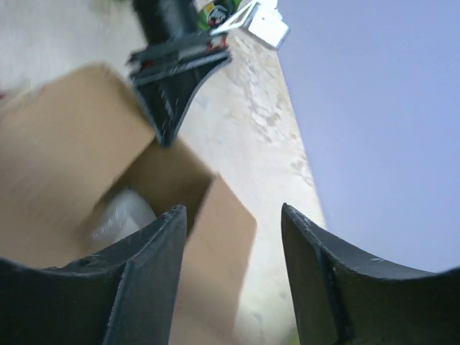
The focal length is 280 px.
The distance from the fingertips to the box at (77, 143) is 17.0cm.
